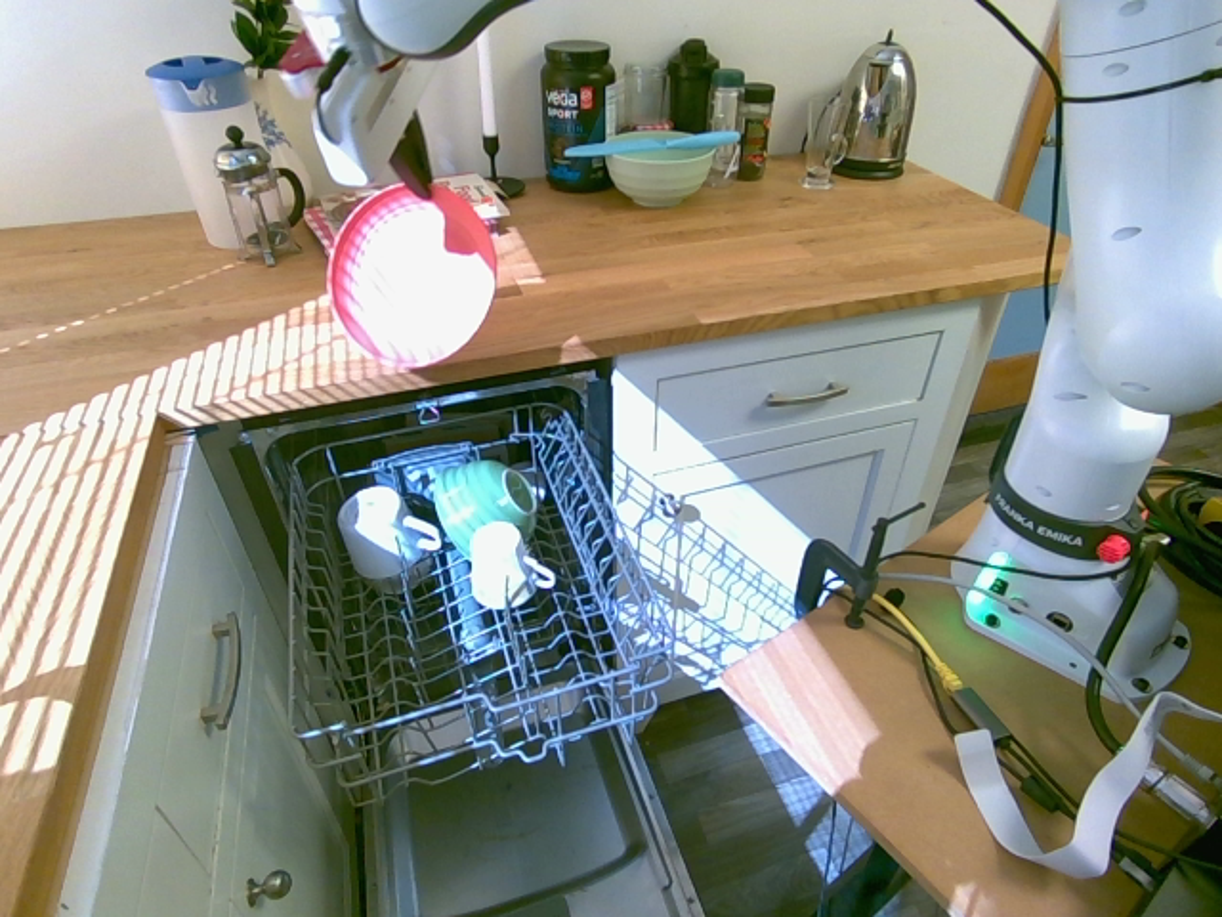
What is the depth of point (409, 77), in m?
0.69
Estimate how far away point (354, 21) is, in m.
0.49
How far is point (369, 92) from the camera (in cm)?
63.2
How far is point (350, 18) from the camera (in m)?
0.49
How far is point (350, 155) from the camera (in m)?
0.62
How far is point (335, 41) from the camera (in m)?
0.59
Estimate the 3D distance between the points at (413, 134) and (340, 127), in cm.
13.6
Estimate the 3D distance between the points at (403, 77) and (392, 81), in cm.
2.2
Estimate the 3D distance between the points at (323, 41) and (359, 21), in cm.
12.8
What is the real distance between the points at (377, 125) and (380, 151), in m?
0.02
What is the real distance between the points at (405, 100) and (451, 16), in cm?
22.3
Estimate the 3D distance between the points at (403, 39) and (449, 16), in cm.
3.5
